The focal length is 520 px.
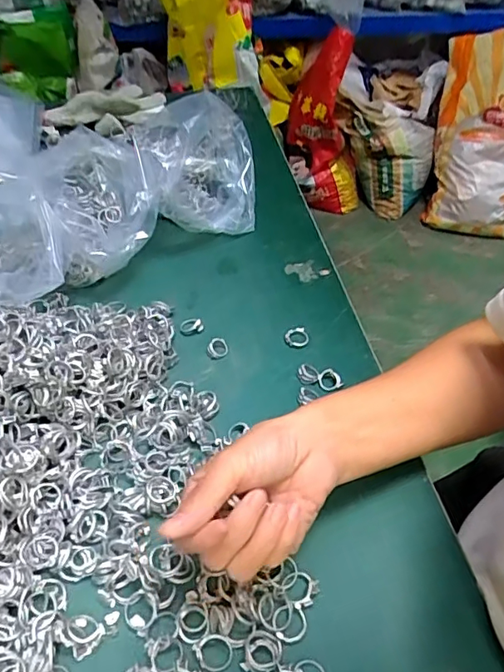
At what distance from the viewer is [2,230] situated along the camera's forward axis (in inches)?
23.03

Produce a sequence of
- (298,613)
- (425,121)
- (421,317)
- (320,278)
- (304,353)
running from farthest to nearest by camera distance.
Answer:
(425,121)
(421,317)
(320,278)
(304,353)
(298,613)

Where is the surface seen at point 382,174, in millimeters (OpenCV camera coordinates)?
(470, -581, 1872)

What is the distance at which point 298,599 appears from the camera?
32.5cm

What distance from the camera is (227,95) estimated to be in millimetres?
813

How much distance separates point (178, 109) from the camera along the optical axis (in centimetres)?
53.2

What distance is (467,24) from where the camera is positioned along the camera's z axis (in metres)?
1.70

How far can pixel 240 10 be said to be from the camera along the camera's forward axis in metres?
1.49

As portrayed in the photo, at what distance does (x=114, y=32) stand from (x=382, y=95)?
904 mm

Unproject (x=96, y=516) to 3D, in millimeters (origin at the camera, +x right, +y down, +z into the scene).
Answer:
(-106, 123, 355)

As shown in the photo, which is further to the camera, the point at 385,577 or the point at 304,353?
the point at 304,353

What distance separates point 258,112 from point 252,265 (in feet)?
1.28

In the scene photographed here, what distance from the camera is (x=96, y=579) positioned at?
13.14 inches

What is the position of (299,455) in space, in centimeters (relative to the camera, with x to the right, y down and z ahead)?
(2.8, 7.0, 30.7)

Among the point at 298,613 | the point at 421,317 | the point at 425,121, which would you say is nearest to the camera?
the point at 298,613

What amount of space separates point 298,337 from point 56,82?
1.42 meters

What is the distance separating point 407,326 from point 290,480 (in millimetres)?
1339

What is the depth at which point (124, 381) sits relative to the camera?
0.41 metres

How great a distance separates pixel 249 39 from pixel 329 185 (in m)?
0.56

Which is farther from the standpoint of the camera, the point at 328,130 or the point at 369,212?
the point at 369,212

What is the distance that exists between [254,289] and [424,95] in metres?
1.73

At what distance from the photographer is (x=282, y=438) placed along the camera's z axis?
30.4cm

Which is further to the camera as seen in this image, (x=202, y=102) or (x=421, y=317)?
(x=421, y=317)
